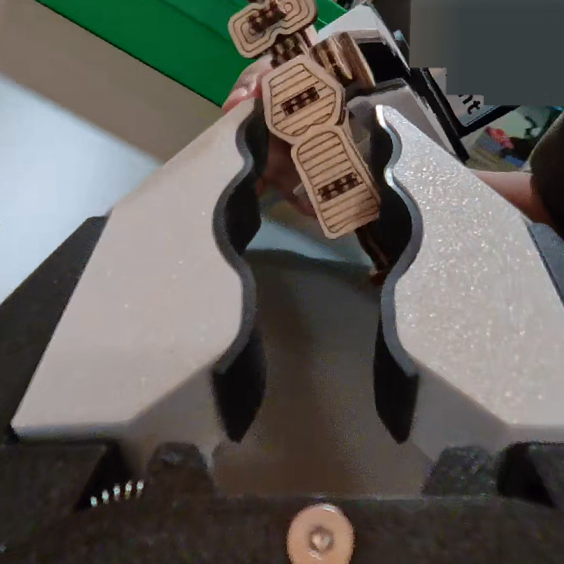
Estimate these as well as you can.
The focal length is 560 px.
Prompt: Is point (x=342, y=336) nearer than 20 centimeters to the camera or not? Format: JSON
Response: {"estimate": false}

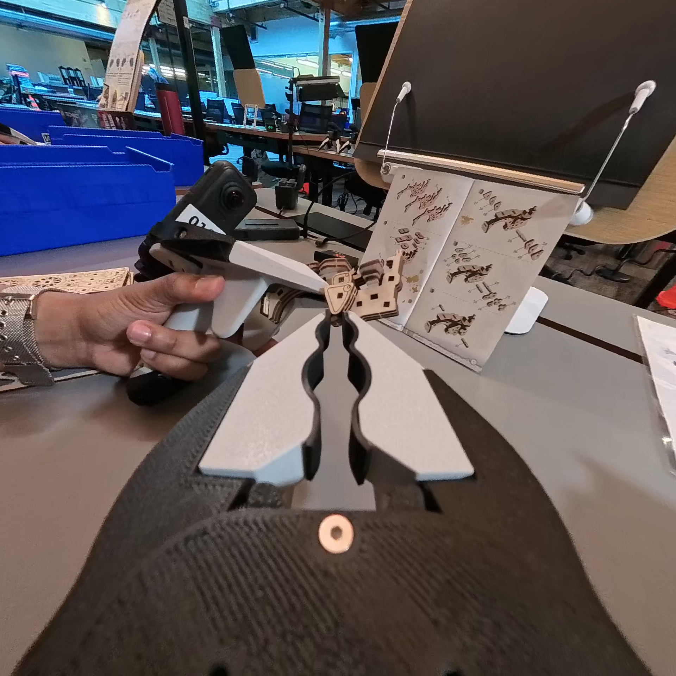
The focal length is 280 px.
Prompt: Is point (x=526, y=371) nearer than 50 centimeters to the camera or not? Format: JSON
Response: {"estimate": true}

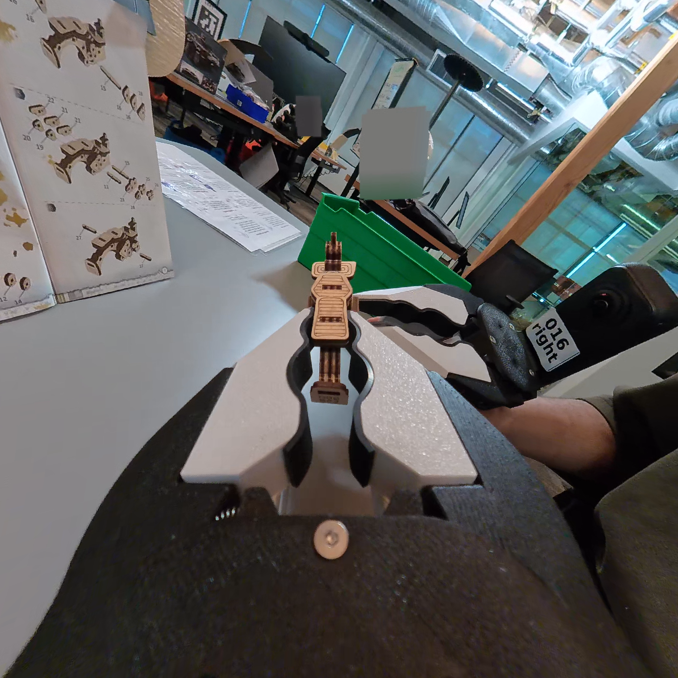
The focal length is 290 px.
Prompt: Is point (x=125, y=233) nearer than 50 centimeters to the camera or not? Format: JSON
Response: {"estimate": true}

